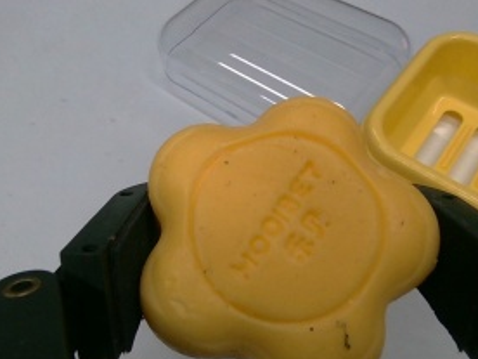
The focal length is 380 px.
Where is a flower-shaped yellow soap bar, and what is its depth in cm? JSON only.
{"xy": [298, 241], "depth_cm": 6.8}
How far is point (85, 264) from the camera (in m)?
0.064
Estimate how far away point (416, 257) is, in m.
0.071
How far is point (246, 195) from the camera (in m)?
0.070
